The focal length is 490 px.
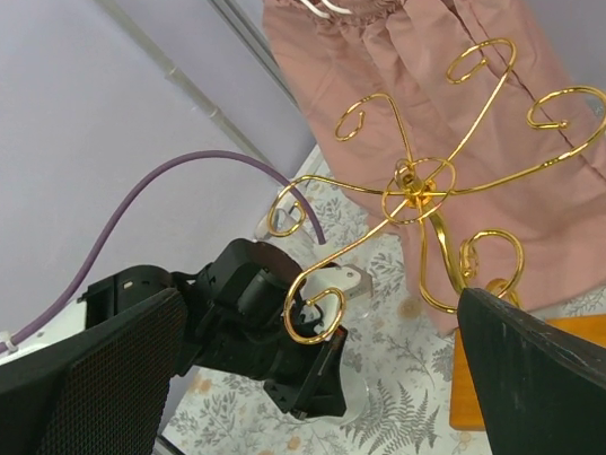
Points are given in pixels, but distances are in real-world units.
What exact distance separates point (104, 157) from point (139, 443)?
77.4 cm

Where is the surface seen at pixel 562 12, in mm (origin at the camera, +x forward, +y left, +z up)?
(635, -344, 284)

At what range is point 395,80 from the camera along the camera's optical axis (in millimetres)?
553

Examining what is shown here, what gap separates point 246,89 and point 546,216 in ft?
2.150

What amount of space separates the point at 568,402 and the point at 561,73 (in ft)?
1.331

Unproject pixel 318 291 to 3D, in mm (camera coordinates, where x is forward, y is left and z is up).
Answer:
(474, -16, -63)

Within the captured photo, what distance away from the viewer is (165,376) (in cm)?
13.3

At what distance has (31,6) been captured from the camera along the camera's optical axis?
73.2 cm

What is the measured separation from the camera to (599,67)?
669mm

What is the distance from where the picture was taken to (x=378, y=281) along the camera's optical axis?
75.3cm

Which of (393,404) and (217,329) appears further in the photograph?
(393,404)

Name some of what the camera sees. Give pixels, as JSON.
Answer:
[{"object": "glass", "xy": [351, 388]}]

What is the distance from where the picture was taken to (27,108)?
2.426 feet

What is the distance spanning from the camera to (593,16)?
618 mm

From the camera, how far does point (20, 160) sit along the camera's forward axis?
738 millimetres

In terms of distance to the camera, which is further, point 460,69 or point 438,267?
point 438,267

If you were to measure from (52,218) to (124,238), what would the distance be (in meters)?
0.117

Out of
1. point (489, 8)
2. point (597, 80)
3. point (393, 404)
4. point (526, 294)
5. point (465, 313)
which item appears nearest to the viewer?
point (465, 313)
